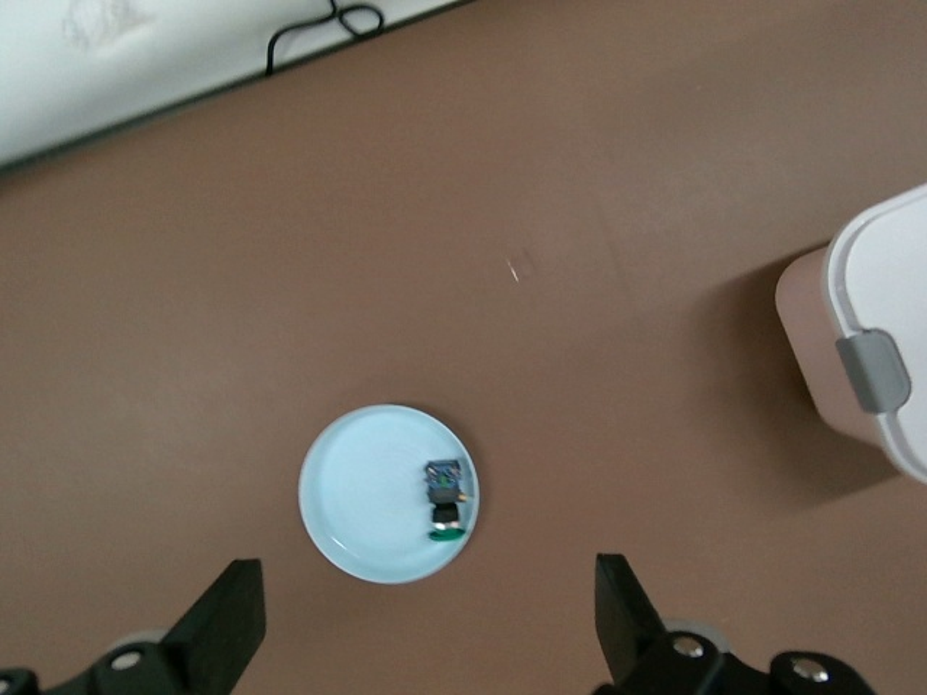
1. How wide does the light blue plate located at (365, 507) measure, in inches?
about 7.3 in
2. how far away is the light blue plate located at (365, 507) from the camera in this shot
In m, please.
about 0.593 m
